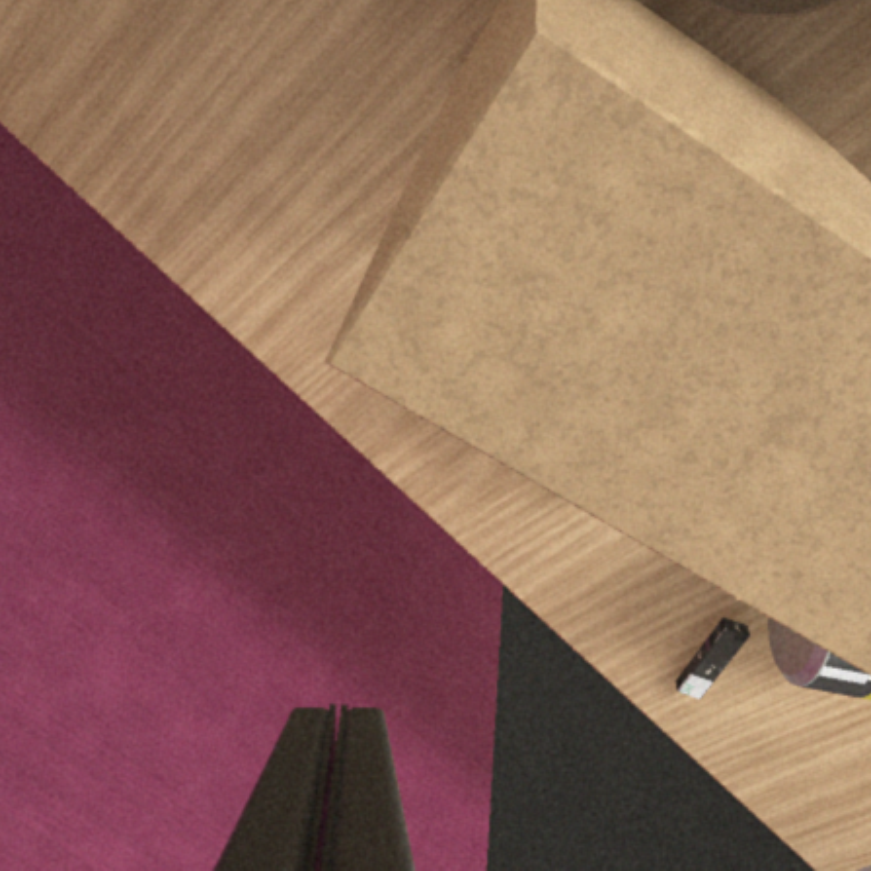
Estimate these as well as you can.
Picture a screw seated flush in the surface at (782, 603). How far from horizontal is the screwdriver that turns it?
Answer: 90°
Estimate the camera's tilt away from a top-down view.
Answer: 33°
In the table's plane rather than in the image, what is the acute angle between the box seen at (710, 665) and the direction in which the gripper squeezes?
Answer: 72°
